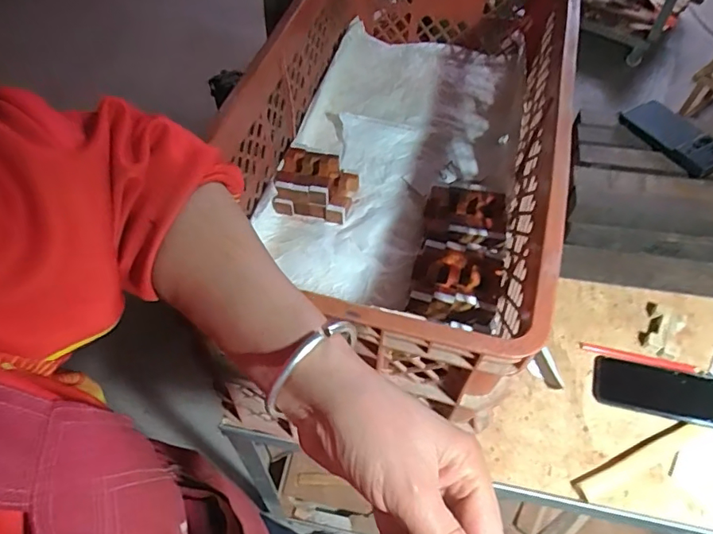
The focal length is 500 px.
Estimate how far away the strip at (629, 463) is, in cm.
65.0
